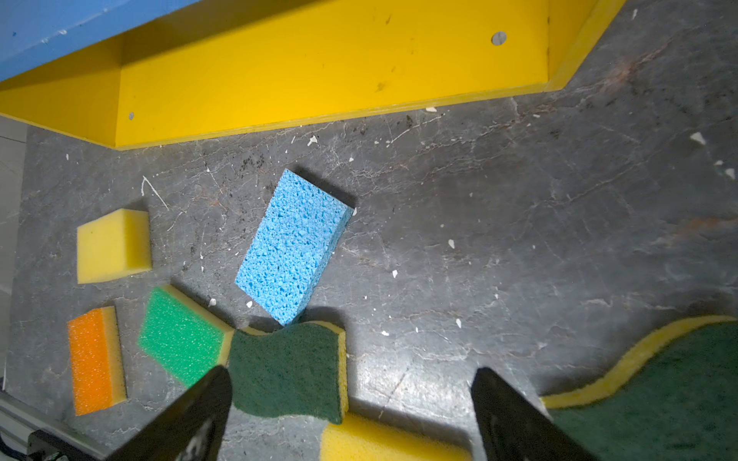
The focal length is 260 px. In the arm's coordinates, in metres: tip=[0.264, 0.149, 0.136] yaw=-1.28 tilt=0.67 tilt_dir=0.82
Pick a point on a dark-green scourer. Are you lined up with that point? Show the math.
Dark-green scourer: at (288, 372)
Where the gripper would land if lowered straight down: (407, 311)
Error right in the image: about -0.097 m
Error up in the image: about -0.049 m
Image right, in the arm's axes = (cos(yaw), sin(yaw)) = (cos(-1.28), sin(-1.28)) = (0.287, -0.958)
Image up, in the arm's axes = (-sin(yaw), cos(yaw)) = (0.958, 0.287)
Move = error right * image right + error up * image up = -0.097 * (0.287, -0.958) + (-0.049) * (0.958, 0.287) = (-0.075, 0.079) m
Goal = tip + move = (0.264, 0.149) + (-0.075, 0.079) = (0.189, 0.228) m
Length of the move = sqrt((-0.075)^2 + 0.079^2) = 0.109 m
Lined up (within 0.02 m)? 0.109 >= 0.02, so no
